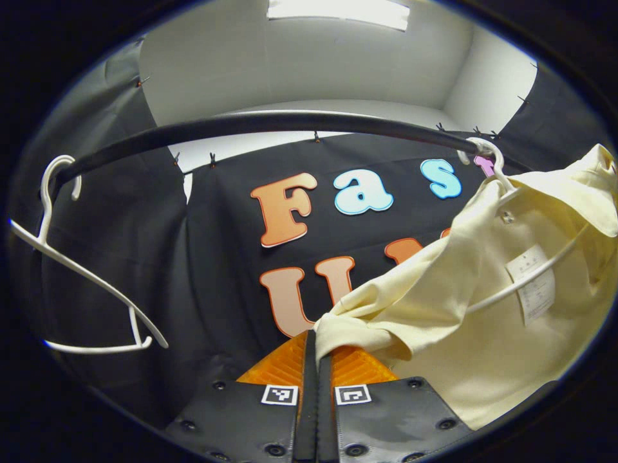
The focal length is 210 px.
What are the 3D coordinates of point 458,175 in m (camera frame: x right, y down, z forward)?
(0.689, -0.299, 0.744)

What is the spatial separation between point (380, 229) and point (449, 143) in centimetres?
59.0

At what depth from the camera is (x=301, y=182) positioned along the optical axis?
2.814ft

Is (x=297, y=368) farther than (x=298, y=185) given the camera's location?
No

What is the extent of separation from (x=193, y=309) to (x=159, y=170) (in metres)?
0.66

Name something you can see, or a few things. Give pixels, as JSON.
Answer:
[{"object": "empty white hanger", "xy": [80, 276]}, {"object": "cream shirt", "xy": [486, 309]}, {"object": "black rail", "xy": [267, 123]}]

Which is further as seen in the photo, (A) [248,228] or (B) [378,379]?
(A) [248,228]

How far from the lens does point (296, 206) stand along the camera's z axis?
2.664 ft

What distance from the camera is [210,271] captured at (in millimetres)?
731

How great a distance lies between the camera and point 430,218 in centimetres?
70.5

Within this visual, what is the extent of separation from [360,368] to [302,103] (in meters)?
2.09

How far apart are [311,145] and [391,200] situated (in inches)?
21.02

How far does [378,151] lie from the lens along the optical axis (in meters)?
0.88

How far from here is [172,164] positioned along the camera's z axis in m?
0.80

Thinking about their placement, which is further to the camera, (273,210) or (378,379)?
(273,210)

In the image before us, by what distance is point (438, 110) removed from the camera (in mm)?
1631

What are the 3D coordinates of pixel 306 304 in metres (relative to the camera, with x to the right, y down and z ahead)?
(-0.012, 0.283, 0.663)

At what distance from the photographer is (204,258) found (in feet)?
2.46
